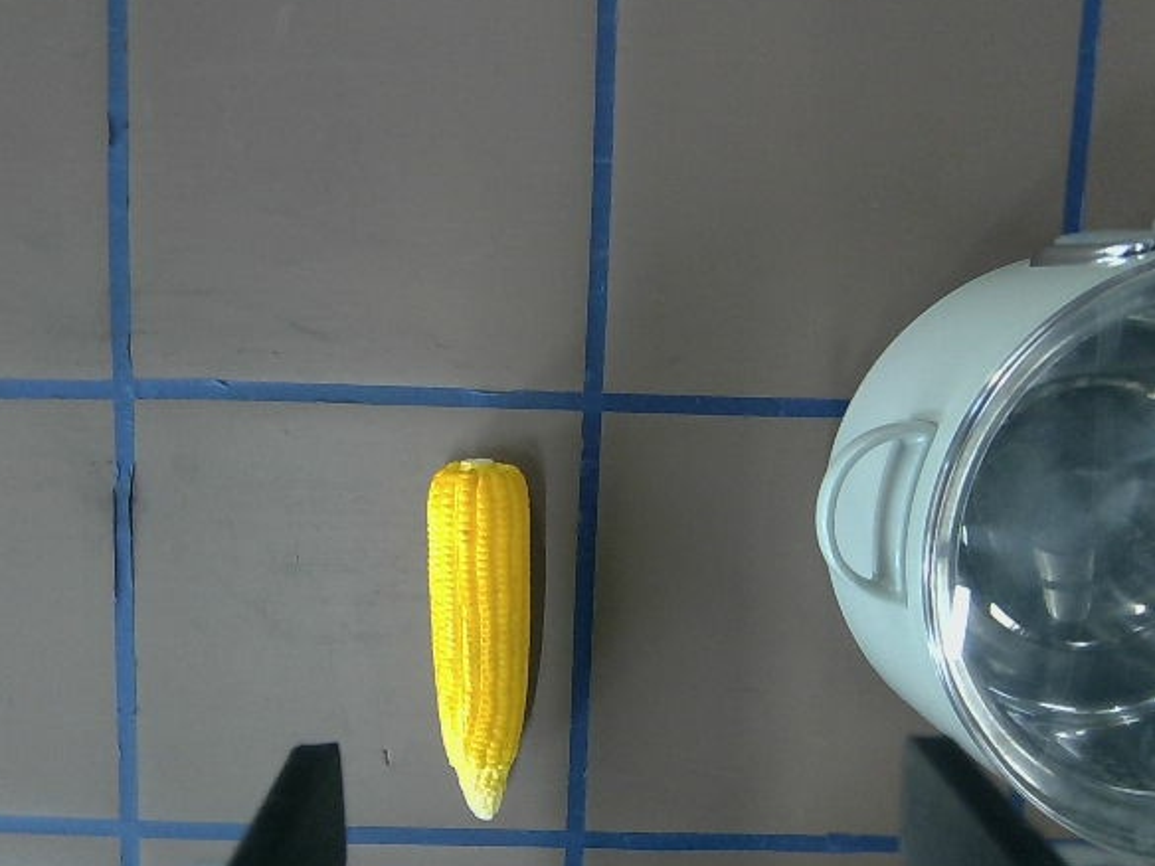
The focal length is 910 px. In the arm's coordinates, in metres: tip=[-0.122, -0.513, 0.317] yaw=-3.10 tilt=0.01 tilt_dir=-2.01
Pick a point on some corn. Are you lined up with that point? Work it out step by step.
Corn: at (479, 497)
Where the gripper would land: (563, 485)
Gap right in the image: about -0.041 m
Gap up in the image: about 0.002 m
Image right, in the arm's axes = (cos(yaw), sin(yaw)) = (cos(-3.10), sin(-3.10)) = (-0.999, -0.042)
Image up, in the arm's axes = (-sin(yaw), cos(yaw)) = (0.042, -0.999)
Move = gap right * image right + gap up * image up = -0.041 * (-0.999, -0.042) + 0.002 * (0.042, -0.999) = (0.041, 0.000) m
Goal = tip + move = (-0.122, -0.513) + (0.041, 0.000) = (-0.081, -0.513) m
Length of the move = sqrt(0.041^2 + 0.000^2) = 0.041 m
Lined up (within 0.02 m)? 0.041 >= 0.02, so no
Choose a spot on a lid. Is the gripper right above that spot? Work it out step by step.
Lid: at (1049, 513)
Where the gripper would land: (563, 485)
Gap right in the image: about 0.230 m
Gap up in the image: about -0.008 m
Image right, in the arm's axes = (cos(yaw), sin(yaw)) = (cos(-3.10), sin(-3.10)) = (-0.999, -0.042)
Image up, in the arm's axes = (-sin(yaw), cos(yaw)) = (0.042, -0.999)
Move = gap right * image right + gap up * image up = 0.230 * (-0.999, -0.042) + (-0.008) * (0.042, -0.999) = (-0.230, -0.002) m
Goal = tip + move = (-0.122, -0.513) + (-0.230, -0.002) = (-0.352, -0.515) m
Length of the move = sqrt((-0.230)^2 + (-0.002)^2) = 0.230 m
Lined up (within 0.02 m)? 0.230 >= 0.02, so no
